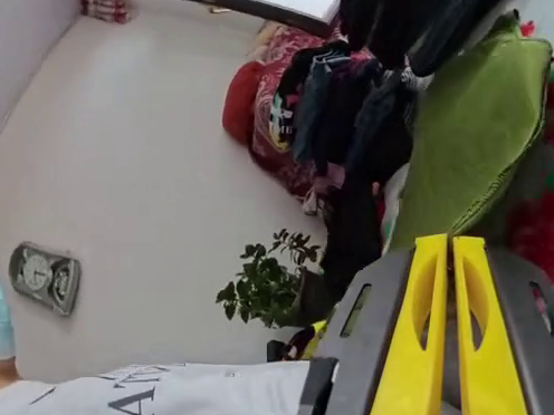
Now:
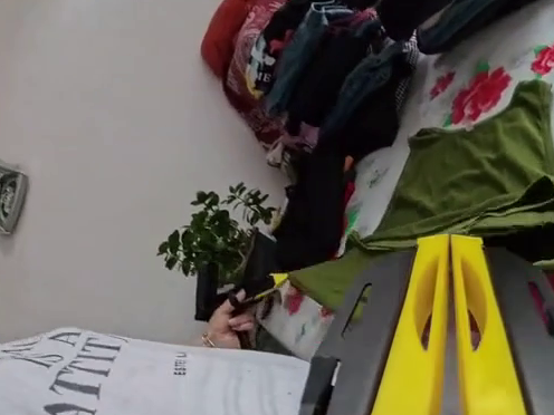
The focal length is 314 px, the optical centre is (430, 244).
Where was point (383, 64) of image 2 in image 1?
[386, 94]
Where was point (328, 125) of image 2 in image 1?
[351, 159]
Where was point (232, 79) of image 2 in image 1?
[258, 145]
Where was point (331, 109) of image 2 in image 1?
[350, 146]
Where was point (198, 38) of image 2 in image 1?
[218, 114]
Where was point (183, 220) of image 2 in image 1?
[236, 272]
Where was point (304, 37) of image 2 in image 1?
[313, 87]
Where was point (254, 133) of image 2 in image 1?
[287, 190]
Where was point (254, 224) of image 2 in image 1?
[301, 264]
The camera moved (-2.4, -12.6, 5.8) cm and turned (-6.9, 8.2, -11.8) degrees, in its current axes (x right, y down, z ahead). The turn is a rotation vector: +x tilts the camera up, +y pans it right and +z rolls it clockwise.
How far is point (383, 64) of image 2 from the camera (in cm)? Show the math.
Same point in image 1: (386, 94)
Lens distortion: too large to triangulate
Estimated depth ~ 90.9 cm
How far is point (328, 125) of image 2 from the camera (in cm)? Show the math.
Same point in image 1: (351, 159)
Lens distortion: too large to triangulate
Estimated depth ~ 104.3 cm
